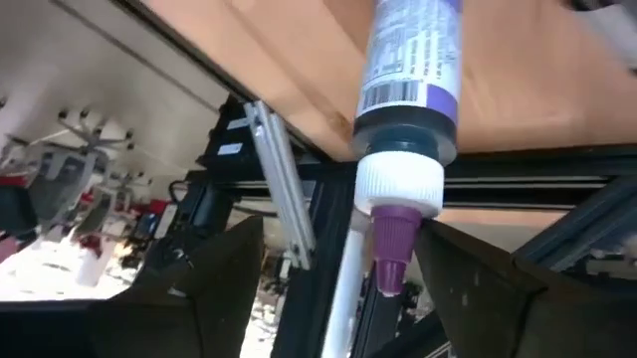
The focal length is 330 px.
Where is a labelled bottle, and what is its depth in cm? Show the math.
Pixel: (405, 122)
Edge pixels: (353, 143), (456, 150)
Size in pixels = √((456 - 353)² + (150 - 143)²) = 103 px
Real size ≈ 3.4 cm
Depth = focal length × real size / size in pixels = 330 × 3.4 / 103 = 10.9 cm
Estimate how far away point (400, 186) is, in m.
0.100
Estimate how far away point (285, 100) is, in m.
0.228
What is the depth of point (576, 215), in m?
0.203
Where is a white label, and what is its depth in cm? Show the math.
Pixel: (414, 41)
Edge pixels: (367, 58), (460, 58)
Size in pixels = 460 - 367 = 93 px
Real size ≈ 3.4 cm
Depth = focal length × real size / size in pixels = 330 × 3.4 / 93 = 12.1 cm
